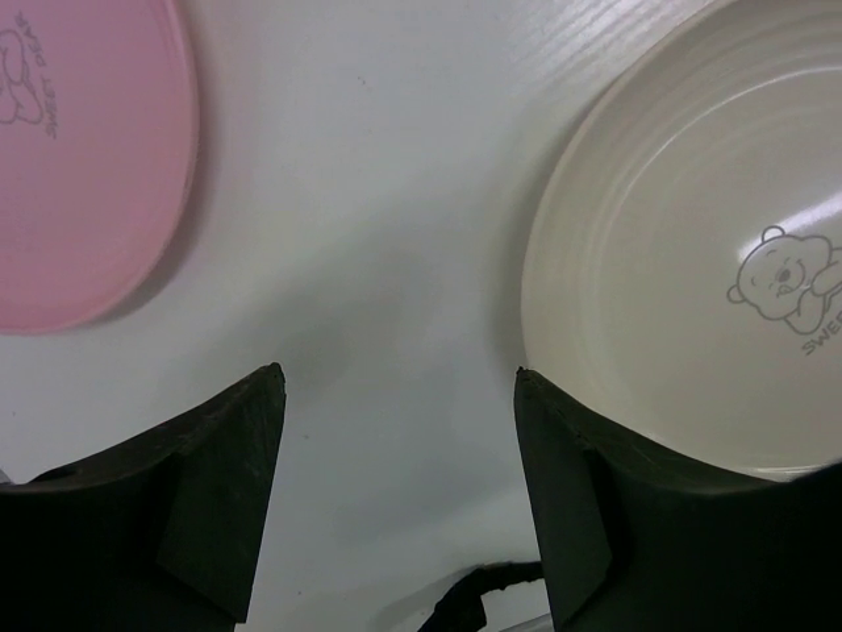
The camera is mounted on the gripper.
If you counted objects on each side of the photo's vertical midline, which side's count, left or right, would leave out the pink plate located at 98,78? -> Right.
To move the cream plate located at 682,275 farther from the frame's centre, would a left or right pan of the camera help? -> Left.
If the cream plate located at 682,275 were dragged vertically to the bottom of the photo, would the bottom-left quarter contain it? -> No.
Does hugging the right side of the frame give less or more clearance from the pink plate located at 98,78 than hugging the left side? -> More.
